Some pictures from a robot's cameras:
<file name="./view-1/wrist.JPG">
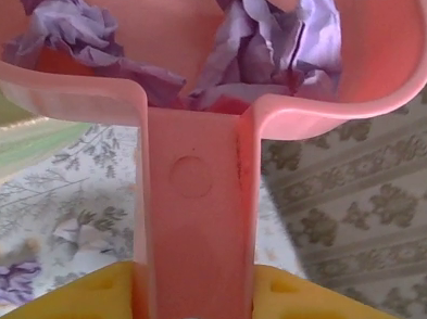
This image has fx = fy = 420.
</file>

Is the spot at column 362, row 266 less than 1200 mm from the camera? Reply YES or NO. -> YES
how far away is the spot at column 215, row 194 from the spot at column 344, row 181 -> 648 mm
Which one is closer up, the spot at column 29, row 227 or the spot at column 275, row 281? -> The spot at column 275, row 281
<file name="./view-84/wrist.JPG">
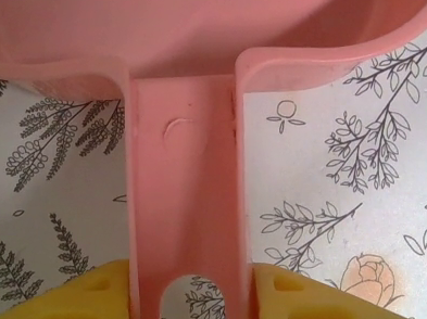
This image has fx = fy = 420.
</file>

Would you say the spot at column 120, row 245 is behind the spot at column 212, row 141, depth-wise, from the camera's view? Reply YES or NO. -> YES
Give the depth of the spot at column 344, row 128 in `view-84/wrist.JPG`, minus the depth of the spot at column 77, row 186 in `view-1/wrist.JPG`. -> -367 mm
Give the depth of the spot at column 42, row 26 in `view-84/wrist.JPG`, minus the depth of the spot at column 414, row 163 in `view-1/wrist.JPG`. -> -492 mm
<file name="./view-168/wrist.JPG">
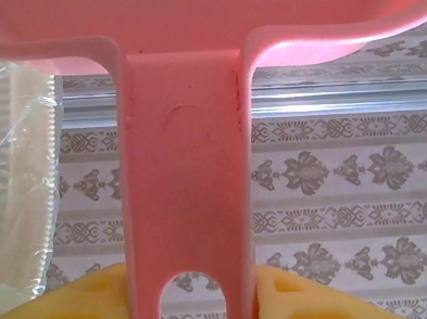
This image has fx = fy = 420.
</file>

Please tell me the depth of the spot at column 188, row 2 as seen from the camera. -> 112 mm
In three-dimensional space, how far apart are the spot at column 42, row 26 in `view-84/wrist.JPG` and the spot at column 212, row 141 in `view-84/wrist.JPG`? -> 73 mm
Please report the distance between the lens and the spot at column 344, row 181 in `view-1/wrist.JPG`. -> 699 mm
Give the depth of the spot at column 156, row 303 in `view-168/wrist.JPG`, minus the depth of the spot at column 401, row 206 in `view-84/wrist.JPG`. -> -53 mm
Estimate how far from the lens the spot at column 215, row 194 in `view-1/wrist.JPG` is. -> 86 mm
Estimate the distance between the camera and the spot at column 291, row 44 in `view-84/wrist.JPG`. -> 131 mm
